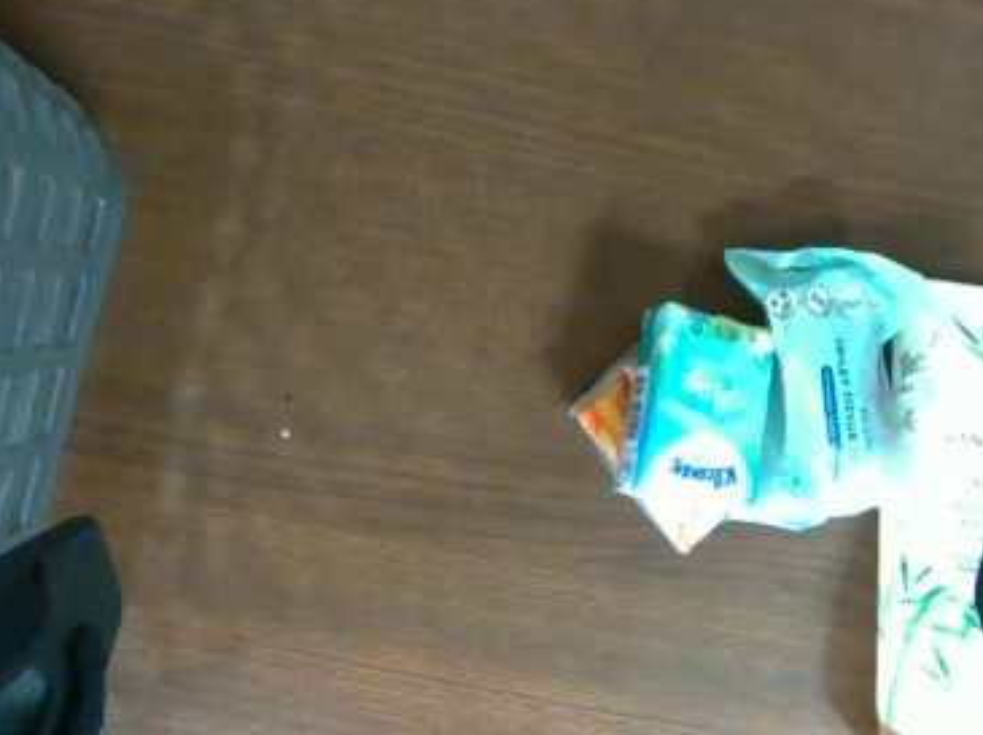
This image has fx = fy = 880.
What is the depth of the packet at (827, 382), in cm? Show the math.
Actual size ≈ 10.8 cm
Opposite edges: (823, 248), (832, 515)
Apparent size = sqrt((832 - 823)^2 + (515 - 248)^2) = 267 px
Depth = focal length * actual size / apparent size = 880 * 10.8 / 267 = 35.6 cm
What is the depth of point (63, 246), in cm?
33.3
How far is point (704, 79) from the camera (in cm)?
40.1
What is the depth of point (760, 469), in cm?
34.3
